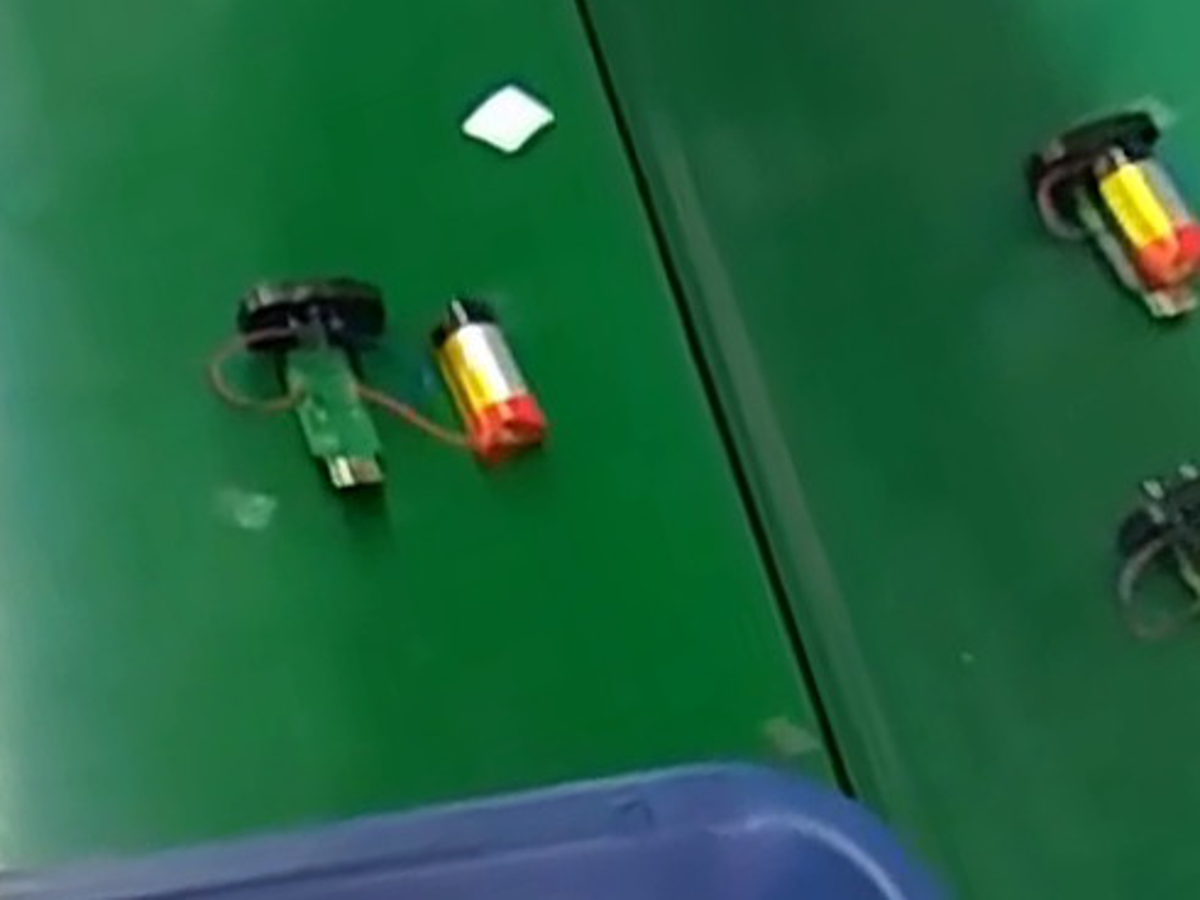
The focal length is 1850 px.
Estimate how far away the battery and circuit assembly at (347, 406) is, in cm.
41.1
